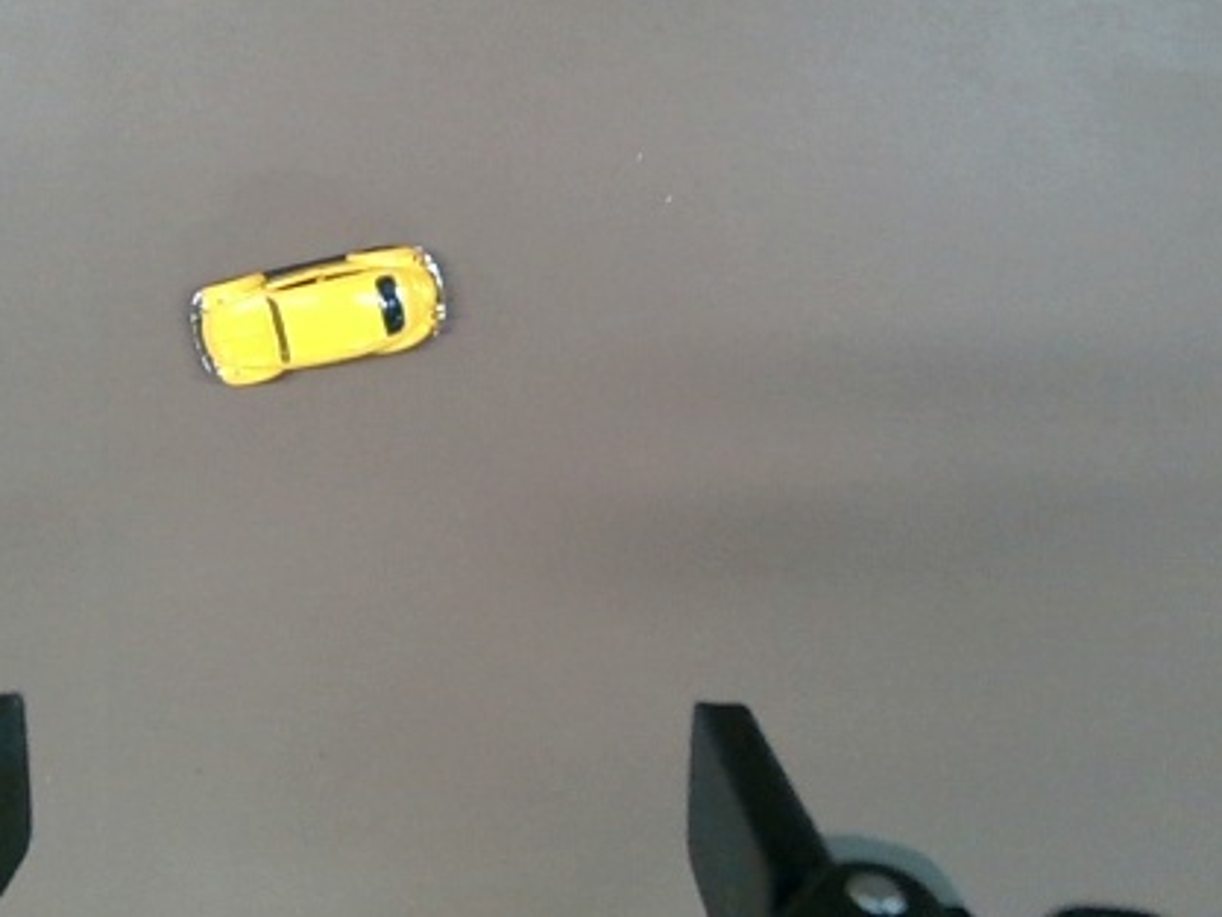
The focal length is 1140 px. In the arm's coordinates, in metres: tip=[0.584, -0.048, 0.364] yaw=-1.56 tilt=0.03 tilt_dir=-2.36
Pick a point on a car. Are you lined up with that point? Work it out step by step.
Car: pixel (367, 303)
Where the gripper would land: (394, 347)
Error right in the picture ≈ -0.011 m
Error up in the picture ≈ 0.020 m
Picture right, in the arm's axes = (cos(yaw), sin(yaw)) = (cos(-1.56), sin(-1.56)) = (0.011, -1.000)
Picture up, in the arm's axes = (-sin(yaw), cos(yaw)) = (1.000, 0.011)
Move = error right × picture right + error up × picture up = -0.011 × (0.011, -1.000) + 0.020 × (1.000, 0.011) = (0.020, 0.011) m
Target = tip + move = (0.584, -0.048) + (0.020, 0.011) = (0.604, -0.037) m
Length of the move = √(0.020² + 0.011²) = 0.023 m
Lined up (within 0.02 m)? 0.023 ≥ 0.02, so no
